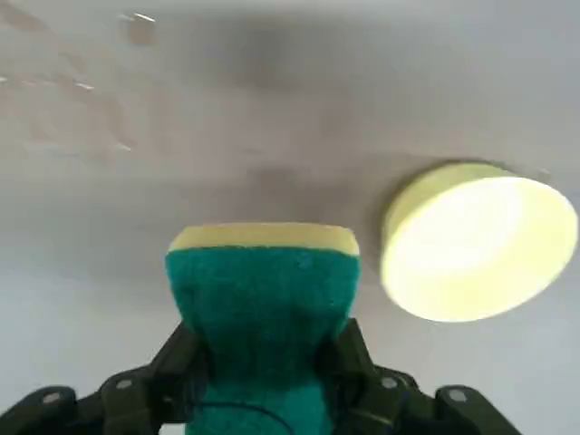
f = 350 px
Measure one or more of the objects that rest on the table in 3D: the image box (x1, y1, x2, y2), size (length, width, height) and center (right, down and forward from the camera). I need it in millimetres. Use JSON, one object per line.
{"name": "yellow cup", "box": [382, 163, 577, 322], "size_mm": [116, 110, 47], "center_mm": [118, 13, 239]}

